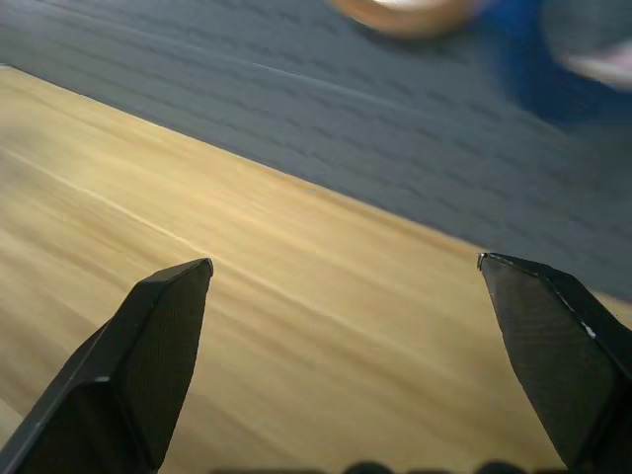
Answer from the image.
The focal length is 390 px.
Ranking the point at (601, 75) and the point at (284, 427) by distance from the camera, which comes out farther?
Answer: point at (284, 427)
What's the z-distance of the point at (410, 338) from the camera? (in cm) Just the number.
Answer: 23.9
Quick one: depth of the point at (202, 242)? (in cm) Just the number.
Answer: 28.7
